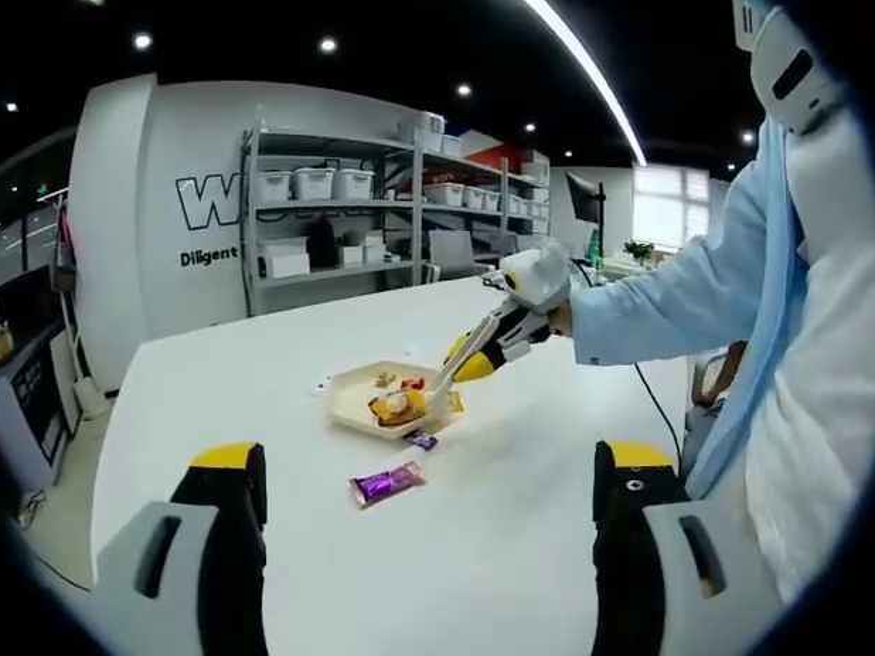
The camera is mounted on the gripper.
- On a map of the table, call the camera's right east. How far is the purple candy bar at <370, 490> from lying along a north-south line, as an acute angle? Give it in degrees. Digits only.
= 62
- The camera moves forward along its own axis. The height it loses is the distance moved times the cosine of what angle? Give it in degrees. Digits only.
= 70
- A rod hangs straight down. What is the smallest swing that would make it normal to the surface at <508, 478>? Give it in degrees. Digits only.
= 0
